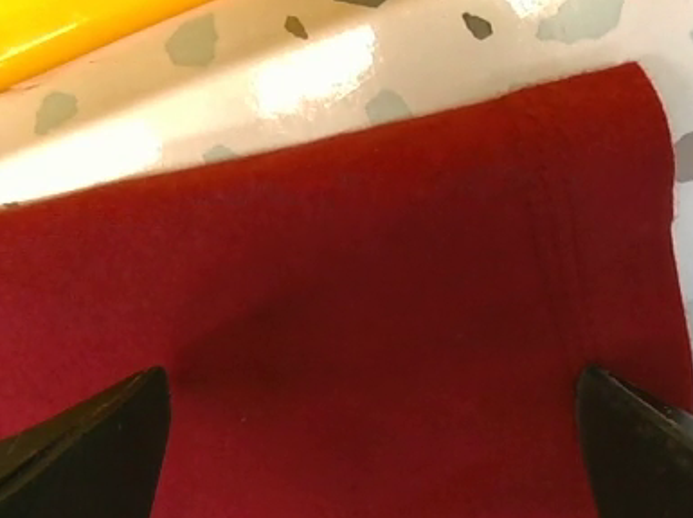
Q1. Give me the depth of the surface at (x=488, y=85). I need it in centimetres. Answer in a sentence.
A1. The z-distance from the camera to the surface at (x=488, y=85) is 13.7 centimetres.

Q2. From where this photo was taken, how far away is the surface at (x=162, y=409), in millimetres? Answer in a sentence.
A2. The surface at (x=162, y=409) is at a depth of 146 millimetres.

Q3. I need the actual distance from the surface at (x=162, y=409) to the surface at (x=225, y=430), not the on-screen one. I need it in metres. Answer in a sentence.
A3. As the crow flies, the surface at (x=162, y=409) to the surface at (x=225, y=430) is 0.019 metres.

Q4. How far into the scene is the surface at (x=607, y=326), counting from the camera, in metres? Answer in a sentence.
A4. The depth of the surface at (x=607, y=326) is 0.143 metres.

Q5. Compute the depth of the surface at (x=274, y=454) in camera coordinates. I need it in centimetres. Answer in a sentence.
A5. In camera coordinates, the surface at (x=274, y=454) has a depth of 15.9 centimetres.

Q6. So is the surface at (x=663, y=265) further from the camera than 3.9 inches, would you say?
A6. yes

